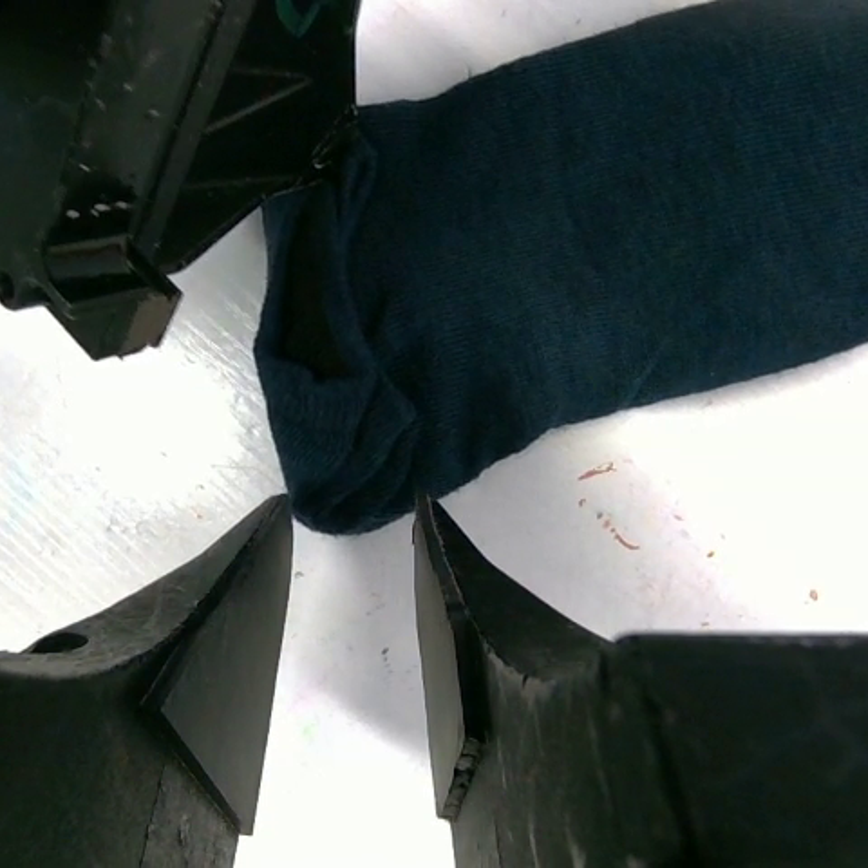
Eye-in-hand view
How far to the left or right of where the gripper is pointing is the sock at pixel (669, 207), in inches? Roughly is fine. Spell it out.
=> three inches to the right
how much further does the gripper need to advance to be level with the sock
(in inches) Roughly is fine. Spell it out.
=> two inches
